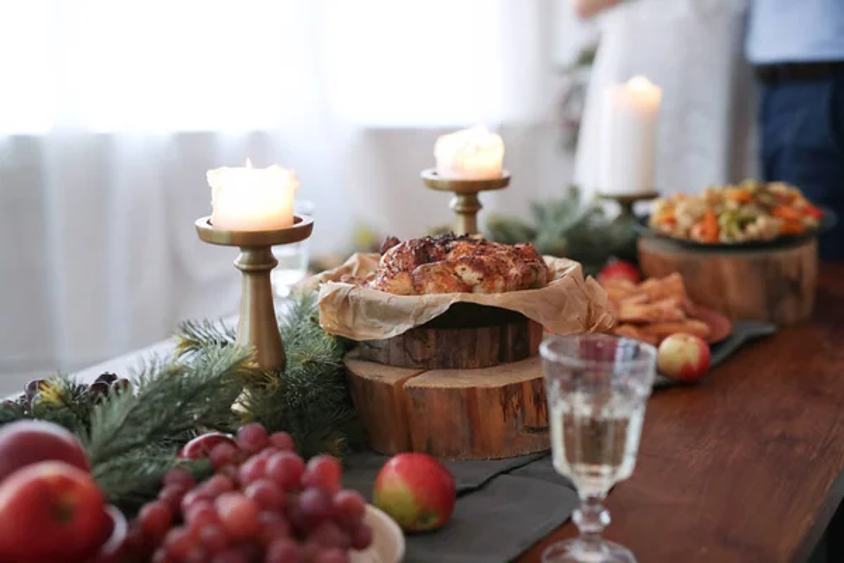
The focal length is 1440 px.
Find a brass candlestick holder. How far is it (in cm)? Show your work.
Location: (258, 283)
Endpoints: (253, 231), (265, 368)
Span in pixels = √((265 − 253)² + (368 − 231)²) = 138 px
Real span ≈ 14.2 cm
Distance = focal length × real span / span in pixels = 1440 × 14.2 / 138 = 148.2 cm
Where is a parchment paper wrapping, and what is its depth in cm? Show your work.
Location: (418, 310)
Endpoints: (320, 304), (606, 301)
Span in pixels = √((606 − 320)² + (304 − 301)²) = 286 px
Real span ≈ 30.5 cm
Distance = focal length × real span / span in pixels = 1440 × 30.5 / 286 = 153.6 cm
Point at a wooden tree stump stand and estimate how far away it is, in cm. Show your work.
Location: (452, 408)
Endpoints: (353, 400), (546, 415)
Span in pixels = √((546 − 353)² + (415 − 400)²) = 194 px
Real span ≈ 20.2 cm
Distance = focal length × real span / span in pixels = 1440 × 20.2 / 194 = 149.9 cm
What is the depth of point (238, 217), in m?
1.473
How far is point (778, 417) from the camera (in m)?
1.664
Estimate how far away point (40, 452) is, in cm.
118.1
